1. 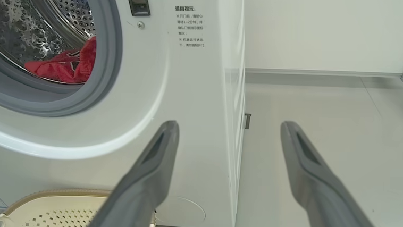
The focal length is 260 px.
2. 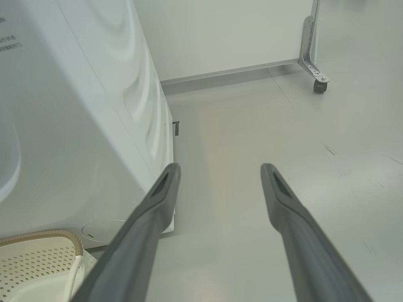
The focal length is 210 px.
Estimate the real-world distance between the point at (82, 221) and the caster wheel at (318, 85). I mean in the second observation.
Approximately 82.8 centimeters.
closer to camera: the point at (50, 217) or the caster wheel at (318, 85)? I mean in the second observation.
the point at (50, 217)
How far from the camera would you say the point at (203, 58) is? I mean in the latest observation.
It's 80.5 centimeters away.
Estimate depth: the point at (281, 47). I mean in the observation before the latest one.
The point at (281, 47) sits about 89.5 centimeters away.
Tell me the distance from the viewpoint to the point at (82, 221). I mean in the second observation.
Maybe 36.1 centimeters.
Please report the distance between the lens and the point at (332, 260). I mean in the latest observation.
5.7 centimeters, roughly.
